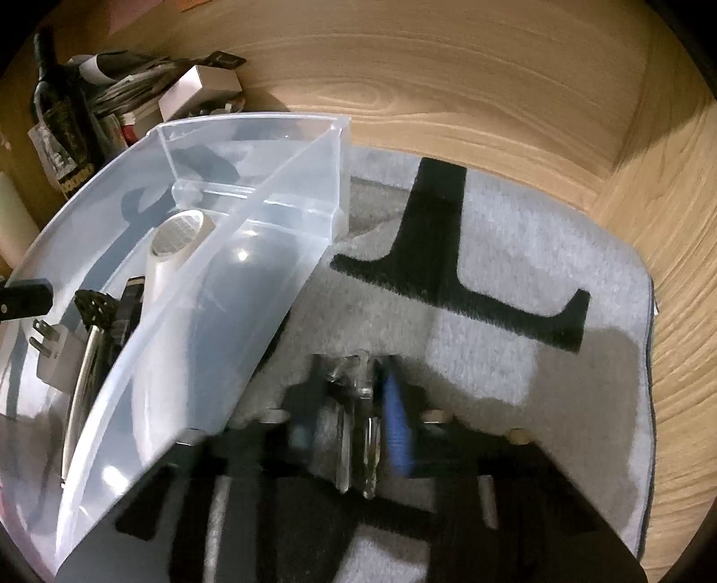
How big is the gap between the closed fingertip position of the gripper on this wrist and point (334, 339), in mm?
20

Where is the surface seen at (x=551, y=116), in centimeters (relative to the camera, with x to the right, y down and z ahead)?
(19.6, -17.8, 17.2)

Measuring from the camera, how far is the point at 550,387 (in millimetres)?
113

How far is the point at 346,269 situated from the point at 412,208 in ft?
0.235

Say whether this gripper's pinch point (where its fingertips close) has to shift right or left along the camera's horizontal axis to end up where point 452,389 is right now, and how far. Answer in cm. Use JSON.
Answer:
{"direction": "right", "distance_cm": 4.6}

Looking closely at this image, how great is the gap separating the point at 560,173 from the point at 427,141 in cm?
15.4

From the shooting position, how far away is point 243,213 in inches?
2.99

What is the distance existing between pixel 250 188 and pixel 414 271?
0.416ft

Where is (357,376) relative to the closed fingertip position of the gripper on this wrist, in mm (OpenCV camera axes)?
(2, -3, -13)

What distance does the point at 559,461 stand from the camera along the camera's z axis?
0.091 metres

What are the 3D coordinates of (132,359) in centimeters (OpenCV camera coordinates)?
(-5.1, 1.4, 4.9)

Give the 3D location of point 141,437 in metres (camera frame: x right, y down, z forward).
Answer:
(-0.087, 0.058, 0.080)

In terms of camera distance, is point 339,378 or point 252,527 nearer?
point 252,527

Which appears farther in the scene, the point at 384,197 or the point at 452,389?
the point at 384,197

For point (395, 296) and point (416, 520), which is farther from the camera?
point (395, 296)

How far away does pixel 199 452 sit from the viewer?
0.061 m

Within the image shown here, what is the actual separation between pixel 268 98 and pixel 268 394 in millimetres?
313

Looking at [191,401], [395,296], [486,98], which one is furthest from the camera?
[486,98]

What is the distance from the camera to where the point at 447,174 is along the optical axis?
20.5cm

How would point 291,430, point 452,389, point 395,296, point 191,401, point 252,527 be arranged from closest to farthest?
point 252,527
point 291,430
point 191,401
point 452,389
point 395,296

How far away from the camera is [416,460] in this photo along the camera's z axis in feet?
0.207

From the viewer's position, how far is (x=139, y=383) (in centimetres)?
8.8

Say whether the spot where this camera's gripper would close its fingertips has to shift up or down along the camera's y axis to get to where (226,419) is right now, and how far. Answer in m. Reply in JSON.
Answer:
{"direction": "down", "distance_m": 0.019}

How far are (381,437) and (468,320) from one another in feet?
0.246

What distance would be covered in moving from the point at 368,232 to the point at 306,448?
5.34 inches

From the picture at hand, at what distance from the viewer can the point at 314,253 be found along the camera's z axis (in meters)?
0.163

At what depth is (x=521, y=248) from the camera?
16.6cm
